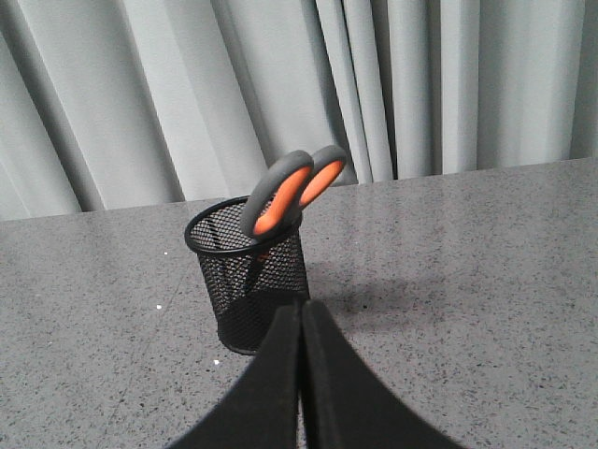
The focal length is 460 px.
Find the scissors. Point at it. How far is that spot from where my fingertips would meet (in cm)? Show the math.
Where the fingertips would meet: at (305, 339), depth ≈ 11.7 cm
Scissors: at (297, 177), depth ≈ 26.5 cm
Ahead = object depth − fingertip depth = 26.5 − 11.7 = 14.8 cm
Right of the fingertips ≈ -0.4 cm
Down from the fingertips ≈ -5.4 cm
Straight-line distance = √(ahead² + right² + down²) = √(14.8² + (-0.4)² + (-5.4)²) = 15.8 cm
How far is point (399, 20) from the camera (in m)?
0.523
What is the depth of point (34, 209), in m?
0.675
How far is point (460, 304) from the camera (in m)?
0.367
